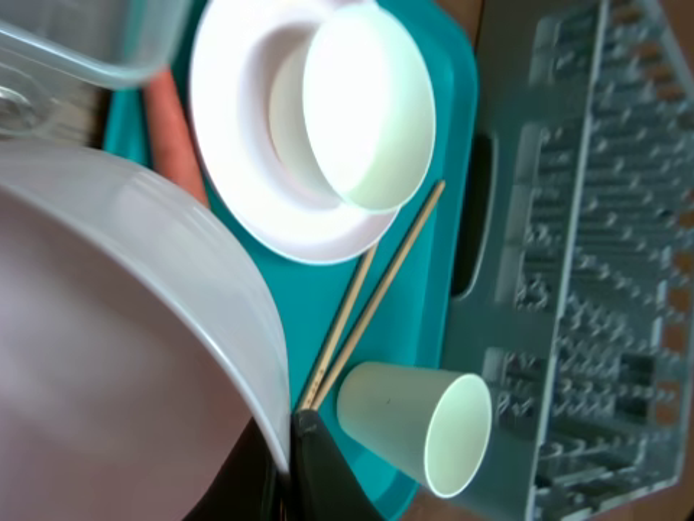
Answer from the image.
How far would the fingers have to move in a straight line to touch the cup @ (x=412, y=411), in mm? Number only. Answer: 211
Want to know: the white bowl @ (x=352, y=94) or the plate @ (x=310, y=226), nearer the gripper tips? Answer: plate
